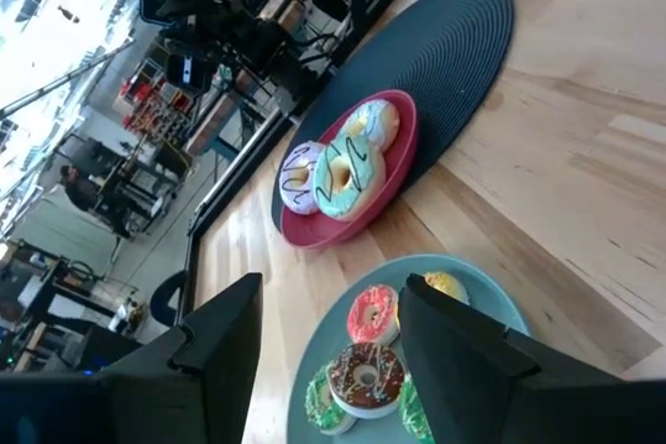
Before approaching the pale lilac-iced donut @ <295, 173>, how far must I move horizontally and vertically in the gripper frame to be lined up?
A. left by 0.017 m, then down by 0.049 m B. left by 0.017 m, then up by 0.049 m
A. left by 0.017 m, then down by 0.049 m
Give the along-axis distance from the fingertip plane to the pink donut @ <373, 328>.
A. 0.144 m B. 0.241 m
A. 0.144 m
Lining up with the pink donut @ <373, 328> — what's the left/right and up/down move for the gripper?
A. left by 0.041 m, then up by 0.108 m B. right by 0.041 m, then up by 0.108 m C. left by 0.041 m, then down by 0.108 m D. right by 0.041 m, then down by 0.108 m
D. right by 0.041 m, then down by 0.108 m
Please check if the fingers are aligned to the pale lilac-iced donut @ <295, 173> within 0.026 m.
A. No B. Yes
A. No
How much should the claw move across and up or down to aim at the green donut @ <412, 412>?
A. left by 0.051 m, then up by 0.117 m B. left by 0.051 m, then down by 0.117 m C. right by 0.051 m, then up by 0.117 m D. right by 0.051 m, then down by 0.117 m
D. right by 0.051 m, then down by 0.117 m
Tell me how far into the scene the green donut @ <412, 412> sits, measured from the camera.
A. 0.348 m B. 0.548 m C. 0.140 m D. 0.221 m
D. 0.221 m
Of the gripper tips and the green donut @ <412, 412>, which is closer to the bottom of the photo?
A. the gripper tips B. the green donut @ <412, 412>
B. the green donut @ <412, 412>
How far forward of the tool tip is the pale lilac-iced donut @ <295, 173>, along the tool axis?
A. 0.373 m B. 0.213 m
A. 0.373 m
